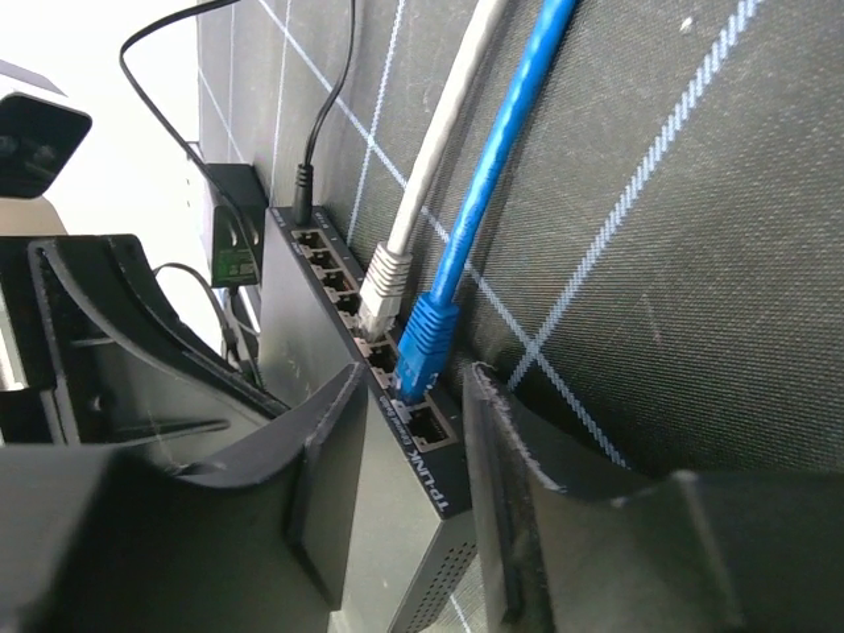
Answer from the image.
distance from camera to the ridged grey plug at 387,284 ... 16.1 cm
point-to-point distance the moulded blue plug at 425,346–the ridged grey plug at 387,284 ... 2.5 cm
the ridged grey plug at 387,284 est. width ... 1.4 cm
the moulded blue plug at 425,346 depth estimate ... 14.8 cm
